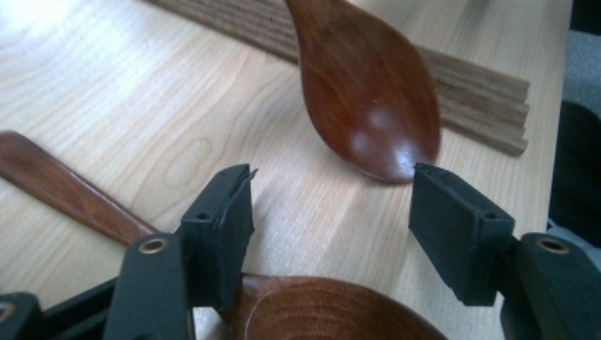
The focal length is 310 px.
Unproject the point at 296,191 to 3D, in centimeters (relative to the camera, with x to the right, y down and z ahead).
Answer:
(-0.2, 0.8, 11.7)

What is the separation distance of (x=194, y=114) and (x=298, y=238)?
7.2 cm

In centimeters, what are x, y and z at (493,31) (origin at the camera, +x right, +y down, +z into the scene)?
(11.0, -7.9, 17.4)

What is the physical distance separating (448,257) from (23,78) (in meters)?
0.188

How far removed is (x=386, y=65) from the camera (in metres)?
0.097

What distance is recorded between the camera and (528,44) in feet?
0.554

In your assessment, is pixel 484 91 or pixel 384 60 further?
pixel 484 91

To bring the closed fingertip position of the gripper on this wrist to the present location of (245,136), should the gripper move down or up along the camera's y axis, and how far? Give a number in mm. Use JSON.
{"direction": "up", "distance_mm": 21}

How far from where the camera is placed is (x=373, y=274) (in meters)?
0.103

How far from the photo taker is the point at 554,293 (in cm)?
4.9

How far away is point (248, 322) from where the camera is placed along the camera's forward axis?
76 millimetres

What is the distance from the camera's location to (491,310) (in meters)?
0.097

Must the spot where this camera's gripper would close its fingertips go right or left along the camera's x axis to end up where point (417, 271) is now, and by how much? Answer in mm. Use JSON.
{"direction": "right", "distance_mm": 30}

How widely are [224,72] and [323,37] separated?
61mm

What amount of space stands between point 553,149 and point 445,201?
3.67 inches

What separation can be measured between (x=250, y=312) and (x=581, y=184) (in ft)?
0.872

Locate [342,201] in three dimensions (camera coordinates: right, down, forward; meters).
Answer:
(0.015, 0.012, 0.116)

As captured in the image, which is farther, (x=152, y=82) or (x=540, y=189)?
(x=152, y=82)

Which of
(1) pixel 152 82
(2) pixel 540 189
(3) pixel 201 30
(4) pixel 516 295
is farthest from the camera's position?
(3) pixel 201 30

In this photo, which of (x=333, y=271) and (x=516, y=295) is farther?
(x=333, y=271)

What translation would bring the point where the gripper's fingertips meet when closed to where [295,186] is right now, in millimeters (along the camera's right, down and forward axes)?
(-12, -1, 5)

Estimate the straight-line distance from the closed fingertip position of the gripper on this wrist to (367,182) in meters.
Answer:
0.018

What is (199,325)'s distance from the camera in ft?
0.262

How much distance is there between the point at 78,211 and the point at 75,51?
9.5cm

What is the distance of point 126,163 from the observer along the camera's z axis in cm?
12.0

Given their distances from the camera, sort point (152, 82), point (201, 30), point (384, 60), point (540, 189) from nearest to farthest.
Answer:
1. point (384, 60)
2. point (540, 189)
3. point (152, 82)
4. point (201, 30)

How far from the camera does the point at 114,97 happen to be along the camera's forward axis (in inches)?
5.42
